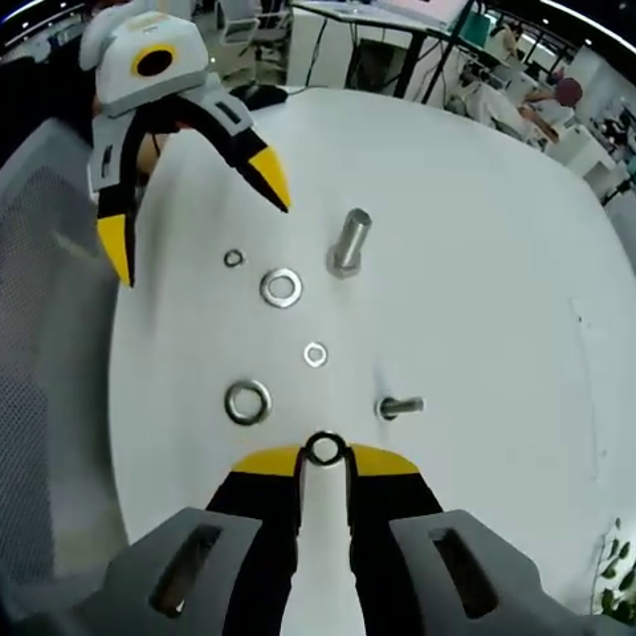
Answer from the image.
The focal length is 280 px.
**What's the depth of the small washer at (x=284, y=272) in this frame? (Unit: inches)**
9.6 inches

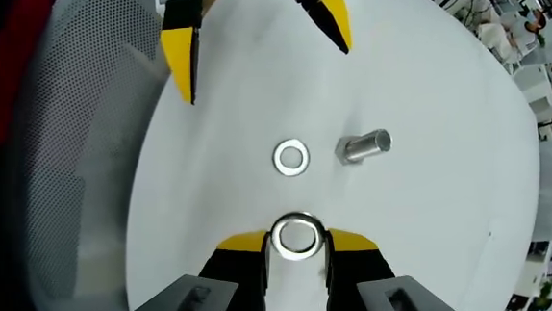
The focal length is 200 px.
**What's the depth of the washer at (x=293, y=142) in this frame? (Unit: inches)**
7.9 inches

